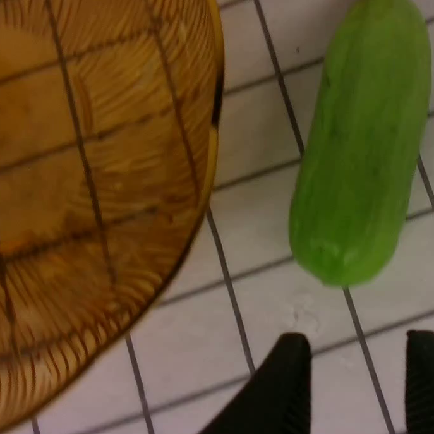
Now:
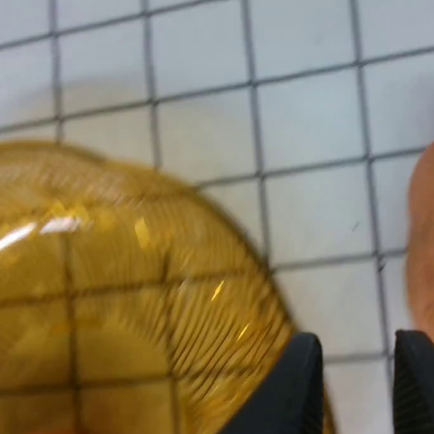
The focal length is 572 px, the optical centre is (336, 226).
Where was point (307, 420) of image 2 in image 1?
on the gripper
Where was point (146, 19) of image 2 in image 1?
out of view
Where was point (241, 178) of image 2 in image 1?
out of view
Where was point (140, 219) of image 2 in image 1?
out of view
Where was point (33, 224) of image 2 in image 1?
out of view
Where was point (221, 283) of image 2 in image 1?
out of view
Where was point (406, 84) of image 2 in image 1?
out of view
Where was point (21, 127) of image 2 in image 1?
out of view
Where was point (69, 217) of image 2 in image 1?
out of view
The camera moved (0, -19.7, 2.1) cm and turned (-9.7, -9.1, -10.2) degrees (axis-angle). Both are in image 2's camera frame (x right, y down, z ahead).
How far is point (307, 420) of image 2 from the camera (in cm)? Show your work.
In image 1: it moves with the camera, so can't triangulate
Depth by eye ≈ 9.1 cm
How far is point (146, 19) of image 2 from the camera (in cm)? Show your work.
In image 1: out of view, so can't triangulate
Depth by eye ≈ 25.9 cm
